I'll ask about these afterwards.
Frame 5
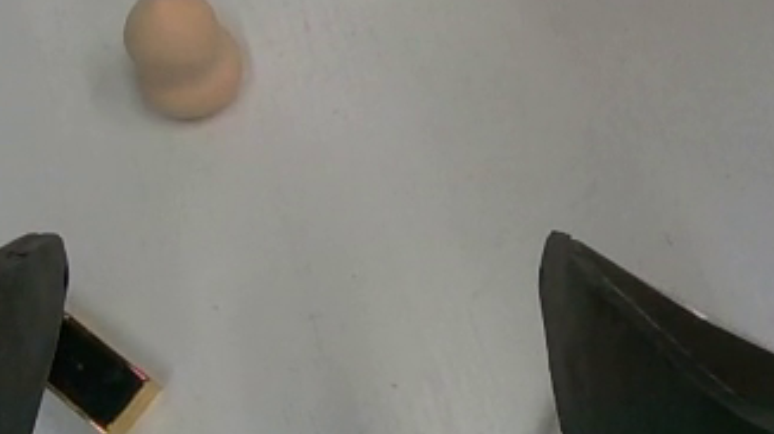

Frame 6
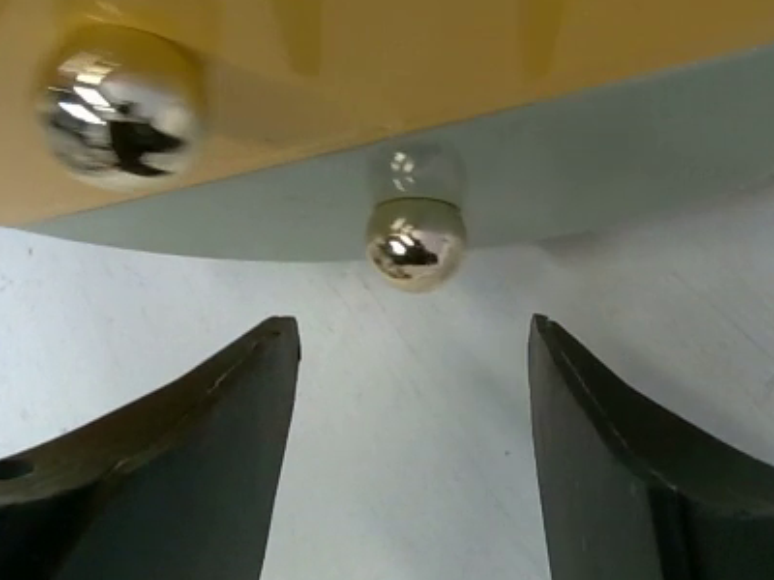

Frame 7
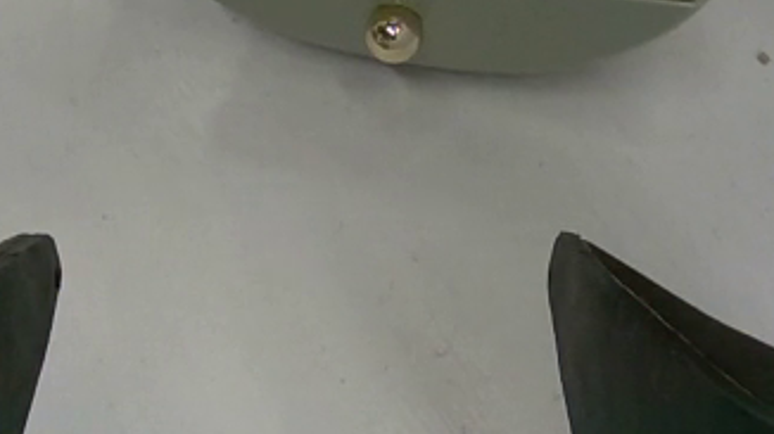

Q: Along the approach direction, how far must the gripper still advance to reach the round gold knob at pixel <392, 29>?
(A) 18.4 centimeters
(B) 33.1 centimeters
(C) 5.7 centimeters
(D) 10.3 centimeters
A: A
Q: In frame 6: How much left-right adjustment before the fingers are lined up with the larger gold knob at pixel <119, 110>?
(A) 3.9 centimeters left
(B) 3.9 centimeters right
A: A
